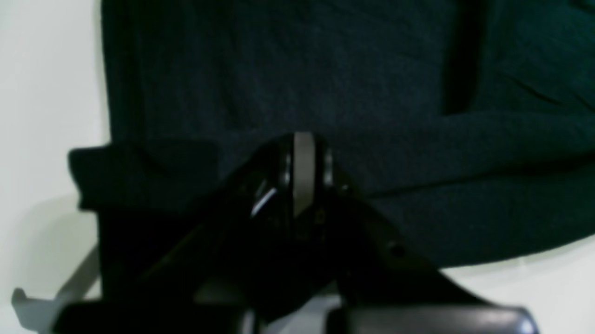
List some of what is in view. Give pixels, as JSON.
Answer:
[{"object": "T-shirt", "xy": [326, 69]}]

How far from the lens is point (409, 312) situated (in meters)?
0.041
